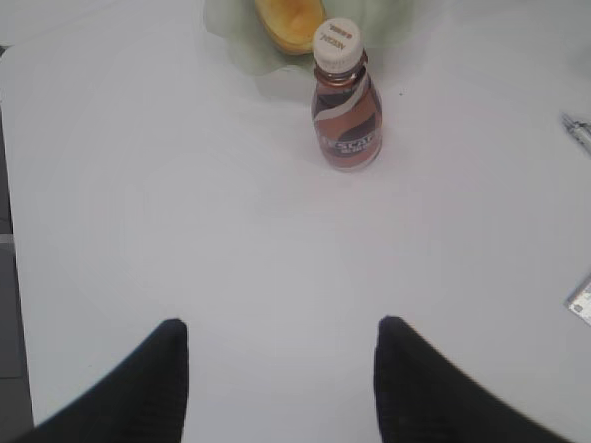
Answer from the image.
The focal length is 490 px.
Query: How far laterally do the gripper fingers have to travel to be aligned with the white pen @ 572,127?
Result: Probably 25.6cm right.
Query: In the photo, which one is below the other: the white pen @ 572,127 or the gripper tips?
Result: The gripper tips appear below the white pen @ 572,127 in the photo.
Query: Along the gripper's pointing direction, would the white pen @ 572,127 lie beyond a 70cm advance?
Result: nope
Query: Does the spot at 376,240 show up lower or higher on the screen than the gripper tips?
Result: The spot at 376,240 is higher in the image.
